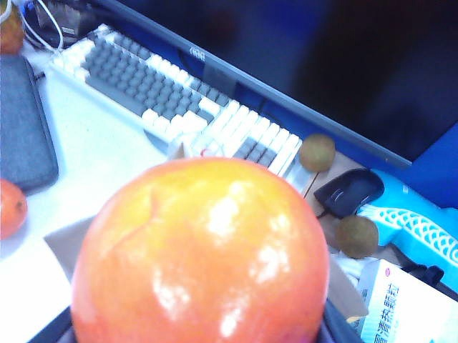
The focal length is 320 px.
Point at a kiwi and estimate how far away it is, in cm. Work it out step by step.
Pixel: (316, 151)
Edge pixels: (311, 171), (323, 135)
Apparent span = √((323 - 311)² + (171 - 135)²) = 38 px
Actual span ≈ 6.6 cm
Depth = focal length × actual span / apparent span = 320 × 6.6 / 38 = 55.6 cm
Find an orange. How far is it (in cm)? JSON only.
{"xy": [201, 250], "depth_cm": 7.9}
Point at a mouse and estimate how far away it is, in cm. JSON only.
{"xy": [350, 191], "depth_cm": 49.9}
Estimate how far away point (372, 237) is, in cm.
43.2
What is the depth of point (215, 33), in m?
0.41
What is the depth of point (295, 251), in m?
0.09
